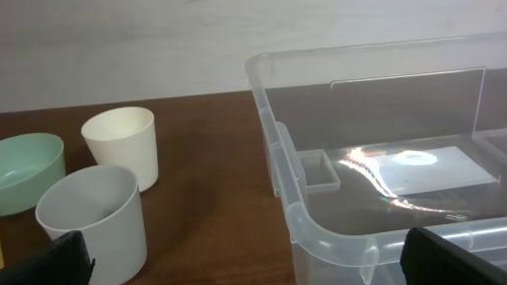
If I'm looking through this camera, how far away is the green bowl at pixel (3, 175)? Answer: 41.5 centimetres.
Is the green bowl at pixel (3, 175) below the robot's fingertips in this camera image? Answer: No.
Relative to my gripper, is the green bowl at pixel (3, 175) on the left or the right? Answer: Left.
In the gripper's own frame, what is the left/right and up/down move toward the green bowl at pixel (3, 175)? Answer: Left 31.4 centimetres, down 16.2 centimetres.
